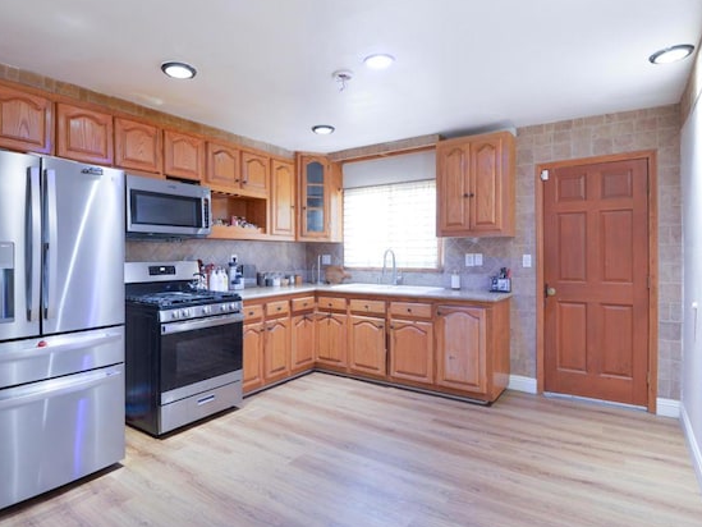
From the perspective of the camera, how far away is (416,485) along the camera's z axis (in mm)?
2266

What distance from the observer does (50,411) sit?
2082 millimetres

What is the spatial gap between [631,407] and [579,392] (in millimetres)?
357

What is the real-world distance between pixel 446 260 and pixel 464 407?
1.42 m

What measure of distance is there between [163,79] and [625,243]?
142 inches

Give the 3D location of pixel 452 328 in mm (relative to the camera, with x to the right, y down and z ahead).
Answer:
(837, 538, 3541)

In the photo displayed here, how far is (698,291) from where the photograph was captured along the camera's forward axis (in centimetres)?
248

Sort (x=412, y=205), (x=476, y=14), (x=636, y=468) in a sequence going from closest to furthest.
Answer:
1. (x=476, y=14)
2. (x=636, y=468)
3. (x=412, y=205)

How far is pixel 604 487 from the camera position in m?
2.26

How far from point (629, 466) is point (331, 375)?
98.5 inches

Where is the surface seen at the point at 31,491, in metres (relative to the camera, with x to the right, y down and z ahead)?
(-1.57, 1.12, 2.02)

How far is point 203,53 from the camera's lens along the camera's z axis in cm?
236

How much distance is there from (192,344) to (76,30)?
77.7 inches

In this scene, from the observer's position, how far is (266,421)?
3.07 m

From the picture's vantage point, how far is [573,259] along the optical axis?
3610 mm

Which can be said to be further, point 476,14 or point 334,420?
point 334,420

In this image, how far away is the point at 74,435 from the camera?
2.18m

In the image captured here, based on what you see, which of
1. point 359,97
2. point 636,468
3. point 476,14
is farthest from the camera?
point 359,97

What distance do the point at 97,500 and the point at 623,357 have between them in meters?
3.73

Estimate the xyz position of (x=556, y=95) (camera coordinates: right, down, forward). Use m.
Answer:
(1.46, -1.20, 3.06)

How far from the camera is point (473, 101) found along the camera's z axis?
3183mm

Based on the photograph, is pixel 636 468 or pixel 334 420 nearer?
pixel 636 468

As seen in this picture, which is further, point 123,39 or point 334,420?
point 334,420
